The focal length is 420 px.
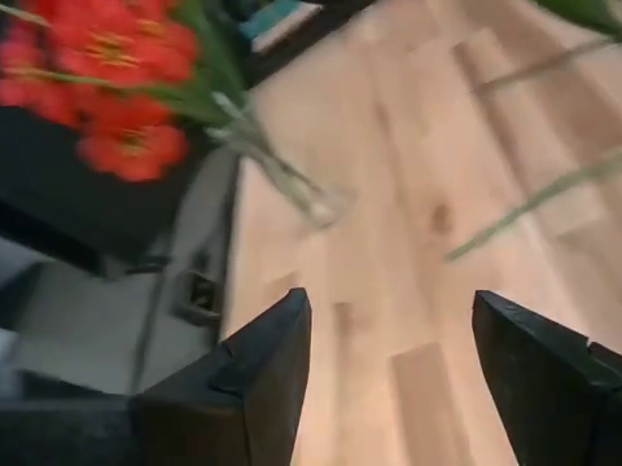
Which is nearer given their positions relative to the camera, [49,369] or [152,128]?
[152,128]

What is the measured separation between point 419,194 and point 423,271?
0.080 metres

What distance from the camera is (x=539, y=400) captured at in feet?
0.231

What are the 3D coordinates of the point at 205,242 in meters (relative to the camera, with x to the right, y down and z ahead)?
(-0.133, 0.012, 0.555)

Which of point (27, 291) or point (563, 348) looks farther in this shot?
point (27, 291)

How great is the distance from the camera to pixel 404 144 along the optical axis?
420 mm

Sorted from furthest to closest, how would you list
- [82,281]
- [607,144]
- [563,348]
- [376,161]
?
[82,281]
[376,161]
[607,144]
[563,348]

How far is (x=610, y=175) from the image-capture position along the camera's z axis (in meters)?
0.269

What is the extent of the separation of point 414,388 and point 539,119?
24.0 cm

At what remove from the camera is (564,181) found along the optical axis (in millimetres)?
289

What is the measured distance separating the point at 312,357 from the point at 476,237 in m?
0.167

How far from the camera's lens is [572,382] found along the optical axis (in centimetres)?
6.1

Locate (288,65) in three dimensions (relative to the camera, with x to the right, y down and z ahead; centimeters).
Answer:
(-3.6, -27.8, 70.3)

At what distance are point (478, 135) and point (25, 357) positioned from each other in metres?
3.522

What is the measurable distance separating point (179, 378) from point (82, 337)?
301.8 centimetres

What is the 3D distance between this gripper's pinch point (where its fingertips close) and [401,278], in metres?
0.238

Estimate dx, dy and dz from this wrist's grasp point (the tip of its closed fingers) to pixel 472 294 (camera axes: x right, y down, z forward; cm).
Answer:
(9.3, 2.6, 18.4)

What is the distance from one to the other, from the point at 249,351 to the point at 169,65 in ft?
0.507

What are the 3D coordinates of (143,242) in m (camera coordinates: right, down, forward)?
(-0.990, 0.057, 2.630)

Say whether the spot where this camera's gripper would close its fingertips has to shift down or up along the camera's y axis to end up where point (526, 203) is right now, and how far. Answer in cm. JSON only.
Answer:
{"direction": "up", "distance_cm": 4.0}

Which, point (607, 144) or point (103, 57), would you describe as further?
point (607, 144)

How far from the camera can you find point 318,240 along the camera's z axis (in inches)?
16.88

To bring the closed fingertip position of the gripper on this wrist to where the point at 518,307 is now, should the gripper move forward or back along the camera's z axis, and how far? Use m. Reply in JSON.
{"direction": "back", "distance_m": 0.018}

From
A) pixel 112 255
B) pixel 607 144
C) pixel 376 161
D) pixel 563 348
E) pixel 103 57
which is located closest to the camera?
pixel 563 348

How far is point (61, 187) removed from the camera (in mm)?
2280

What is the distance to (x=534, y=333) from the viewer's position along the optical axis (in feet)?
0.244

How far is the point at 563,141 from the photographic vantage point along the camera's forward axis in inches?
12.04
